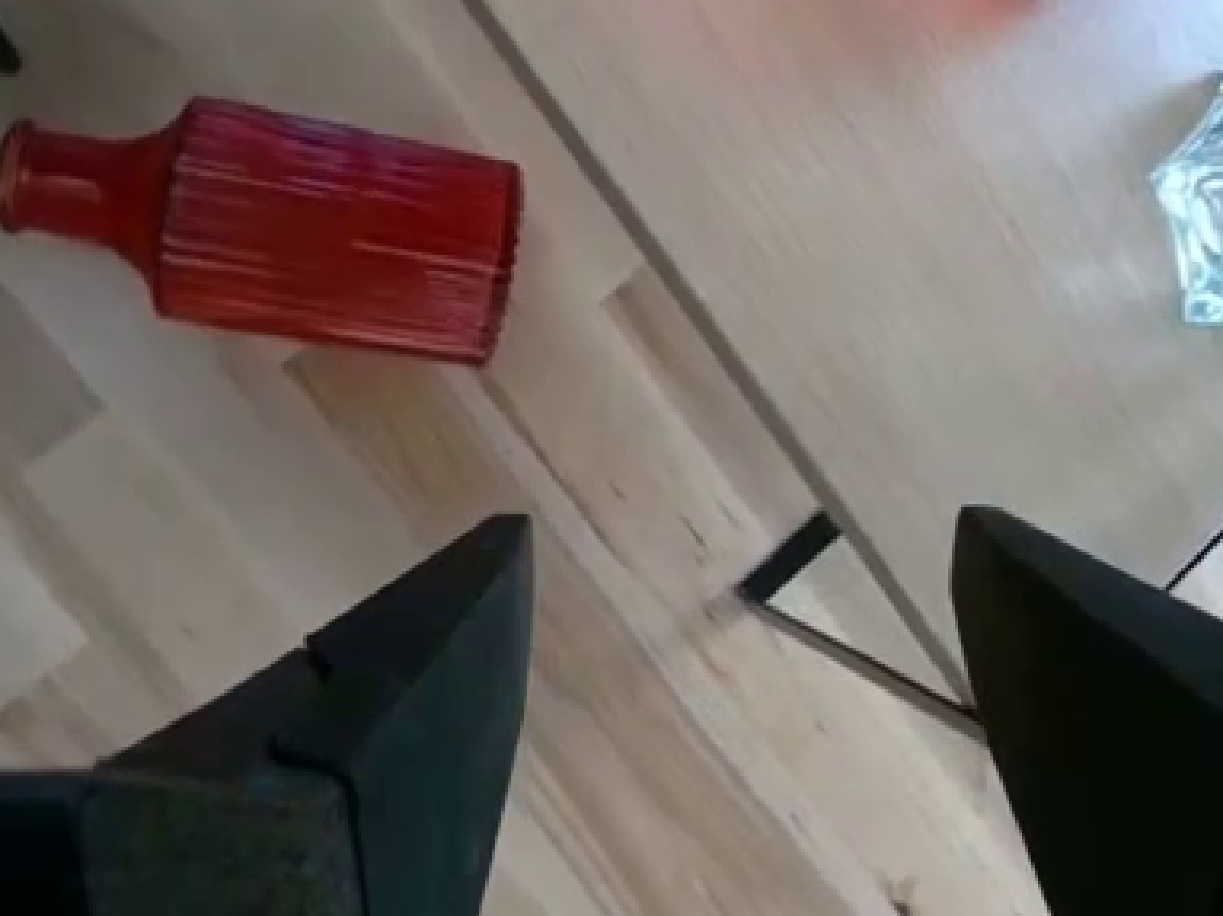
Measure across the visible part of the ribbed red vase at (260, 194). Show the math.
Actual size ≈ 5.2 cm
Edges: (234, 326), (276, 114)
Size in the image = √((276 − 234)² + (326 − 114)²) = 216 px
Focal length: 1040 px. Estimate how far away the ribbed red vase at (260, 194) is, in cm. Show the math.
Distance from the camera = focal length × actual size / size in the image = 1040 × 5.2 / 216 = 25.0 cm
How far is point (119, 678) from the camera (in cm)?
29.7
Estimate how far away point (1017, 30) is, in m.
0.215
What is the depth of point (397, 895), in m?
0.066
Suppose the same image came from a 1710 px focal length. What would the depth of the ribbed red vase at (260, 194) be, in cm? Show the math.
Distance from the camera = focal length × actual size / size in the image = 1710 × 5.2 / 216 = 41.2 cm
